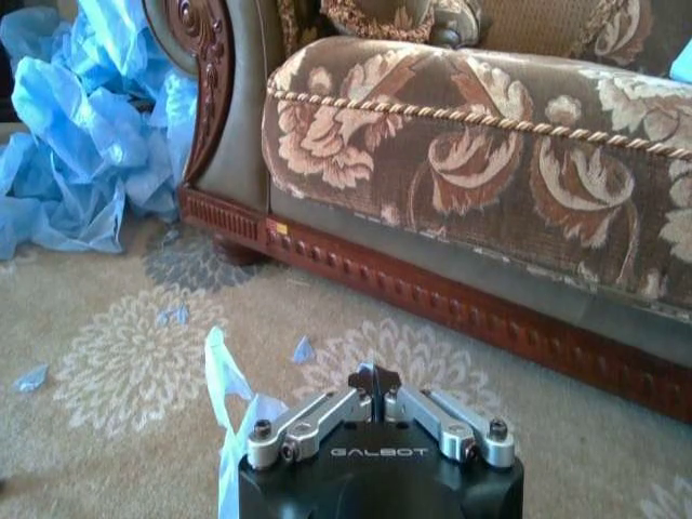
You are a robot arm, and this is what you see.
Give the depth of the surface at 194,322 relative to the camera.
approximately 81.1 centimetres
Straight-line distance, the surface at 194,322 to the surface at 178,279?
approximately 14.3 centimetres
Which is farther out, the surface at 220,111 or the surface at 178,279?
the surface at 178,279
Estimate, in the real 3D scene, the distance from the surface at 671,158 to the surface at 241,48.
approximately 71.1 centimetres
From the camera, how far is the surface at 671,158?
approximately 46.3 centimetres
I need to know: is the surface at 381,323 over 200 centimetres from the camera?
no
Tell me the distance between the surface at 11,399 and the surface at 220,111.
approximately 55.6 centimetres
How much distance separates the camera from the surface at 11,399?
approximately 62.7 centimetres
